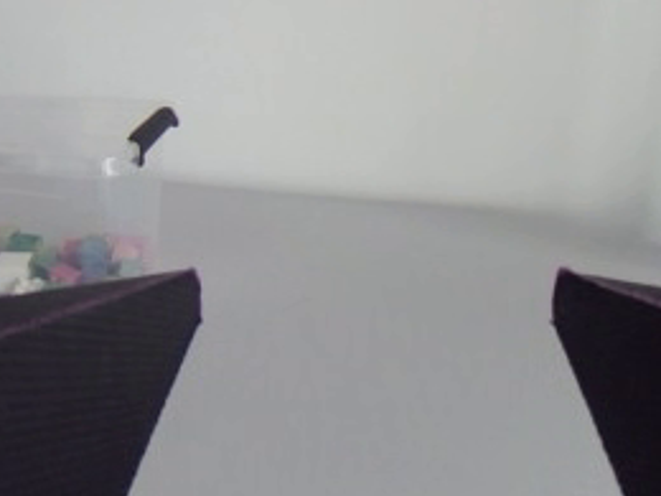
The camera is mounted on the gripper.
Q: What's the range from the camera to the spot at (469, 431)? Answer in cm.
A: The spot at (469, 431) sits about 42.6 centimetres away.
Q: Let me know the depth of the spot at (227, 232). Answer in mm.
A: Maybe 709 millimetres.
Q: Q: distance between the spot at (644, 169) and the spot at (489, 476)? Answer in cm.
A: approx 59.0 centimetres
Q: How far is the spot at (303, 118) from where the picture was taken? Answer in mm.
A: 792 millimetres or so.
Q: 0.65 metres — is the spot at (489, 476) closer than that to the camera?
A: Yes
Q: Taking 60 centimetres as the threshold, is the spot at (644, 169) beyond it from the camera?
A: Yes
